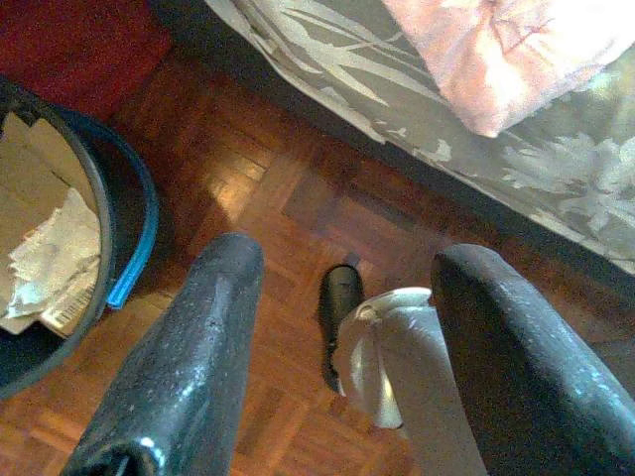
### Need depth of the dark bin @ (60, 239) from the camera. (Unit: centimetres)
around 47.2 centimetres

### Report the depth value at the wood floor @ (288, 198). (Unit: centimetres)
around 64.7 centimetres

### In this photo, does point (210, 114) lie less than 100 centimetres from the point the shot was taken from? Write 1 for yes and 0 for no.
1

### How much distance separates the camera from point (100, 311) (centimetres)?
around 36.0 centimetres

